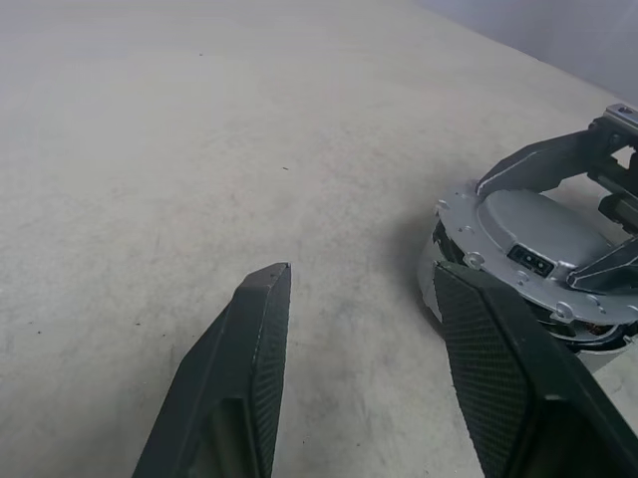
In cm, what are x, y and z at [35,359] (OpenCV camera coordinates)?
(-9.2, 3.9, 12.7)

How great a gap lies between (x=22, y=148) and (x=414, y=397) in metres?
0.22

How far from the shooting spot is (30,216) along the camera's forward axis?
0.553 ft

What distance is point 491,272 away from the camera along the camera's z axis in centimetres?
14.3

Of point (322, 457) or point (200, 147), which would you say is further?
point (200, 147)

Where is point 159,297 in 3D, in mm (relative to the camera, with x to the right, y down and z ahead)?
(-61, 22, 153)

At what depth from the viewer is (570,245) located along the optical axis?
152 mm

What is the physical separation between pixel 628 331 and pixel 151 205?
20.2cm

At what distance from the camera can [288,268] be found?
11.4cm

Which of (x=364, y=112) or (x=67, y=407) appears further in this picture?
(x=364, y=112)

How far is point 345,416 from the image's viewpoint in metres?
0.13

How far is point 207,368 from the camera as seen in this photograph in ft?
0.21

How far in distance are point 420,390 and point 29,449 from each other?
12.4cm

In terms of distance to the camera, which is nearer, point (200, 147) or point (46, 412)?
point (46, 412)

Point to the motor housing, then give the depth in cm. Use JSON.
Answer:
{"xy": [548, 231], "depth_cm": 15.8}

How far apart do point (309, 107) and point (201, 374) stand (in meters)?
0.27

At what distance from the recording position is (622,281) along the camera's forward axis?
13.9 cm

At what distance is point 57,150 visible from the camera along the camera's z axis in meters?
0.20
